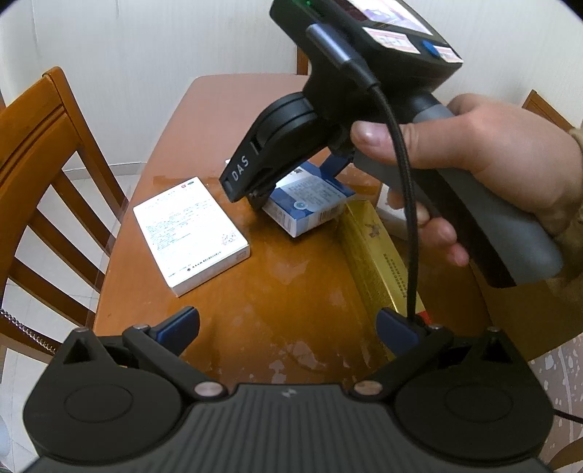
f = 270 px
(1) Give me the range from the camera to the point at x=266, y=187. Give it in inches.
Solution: 7.4 inches
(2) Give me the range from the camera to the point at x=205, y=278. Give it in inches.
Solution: 8.0 inches
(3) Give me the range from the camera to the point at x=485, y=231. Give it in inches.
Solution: 3.6 inches
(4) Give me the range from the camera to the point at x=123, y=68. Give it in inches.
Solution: 33.2 inches
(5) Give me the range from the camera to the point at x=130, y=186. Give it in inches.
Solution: 50.5 inches
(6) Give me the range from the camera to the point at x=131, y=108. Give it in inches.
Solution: 40.4 inches
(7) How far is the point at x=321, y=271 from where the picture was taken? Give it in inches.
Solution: 8.9 inches
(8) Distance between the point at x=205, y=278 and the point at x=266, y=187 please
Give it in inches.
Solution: 3.3 inches
